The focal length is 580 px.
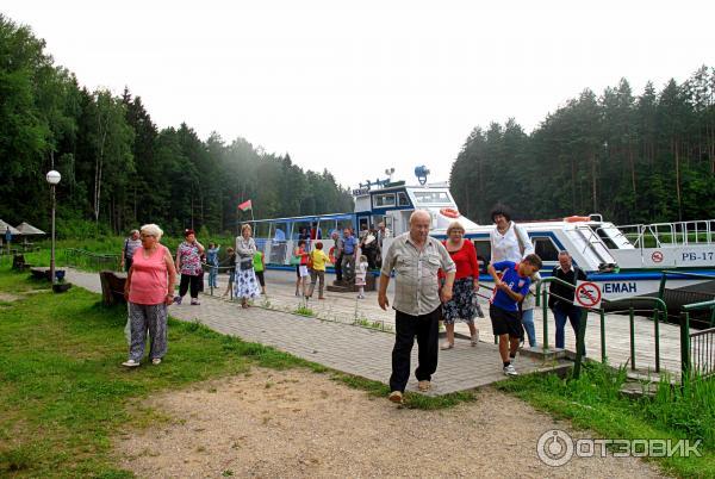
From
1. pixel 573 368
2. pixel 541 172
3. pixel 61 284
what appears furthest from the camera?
pixel 541 172

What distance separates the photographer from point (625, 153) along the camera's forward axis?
2245 inches

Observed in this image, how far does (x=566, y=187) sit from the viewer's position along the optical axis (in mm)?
61438

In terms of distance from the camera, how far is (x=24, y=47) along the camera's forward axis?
4447 cm

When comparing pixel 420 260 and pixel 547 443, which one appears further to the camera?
pixel 420 260

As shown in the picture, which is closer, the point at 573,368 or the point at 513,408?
the point at 513,408

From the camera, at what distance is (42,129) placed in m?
42.2

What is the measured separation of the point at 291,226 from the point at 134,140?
4507cm

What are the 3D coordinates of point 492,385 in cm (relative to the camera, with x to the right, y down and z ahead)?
(134, 145, 573)

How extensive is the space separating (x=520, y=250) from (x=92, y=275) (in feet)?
64.0

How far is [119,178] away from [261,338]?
5980 cm

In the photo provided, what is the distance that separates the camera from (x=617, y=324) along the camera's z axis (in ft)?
41.0

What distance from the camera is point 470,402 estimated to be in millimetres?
5277

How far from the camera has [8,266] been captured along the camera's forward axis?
1072 inches

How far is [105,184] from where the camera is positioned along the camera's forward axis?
2446 inches

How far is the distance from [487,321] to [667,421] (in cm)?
728

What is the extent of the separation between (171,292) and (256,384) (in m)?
1.84

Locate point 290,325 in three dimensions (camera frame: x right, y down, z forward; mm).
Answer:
(-1121, 1438, 9625)

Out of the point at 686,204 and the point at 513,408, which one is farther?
the point at 686,204

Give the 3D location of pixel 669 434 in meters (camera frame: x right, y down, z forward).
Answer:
(2.68, 1.68, 4.97)

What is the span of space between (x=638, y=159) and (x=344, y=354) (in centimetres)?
5663

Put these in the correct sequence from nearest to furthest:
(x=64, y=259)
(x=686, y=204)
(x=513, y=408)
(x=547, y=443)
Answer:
1. (x=547, y=443)
2. (x=513, y=408)
3. (x=64, y=259)
4. (x=686, y=204)

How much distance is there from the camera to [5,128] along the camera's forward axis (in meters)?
39.9
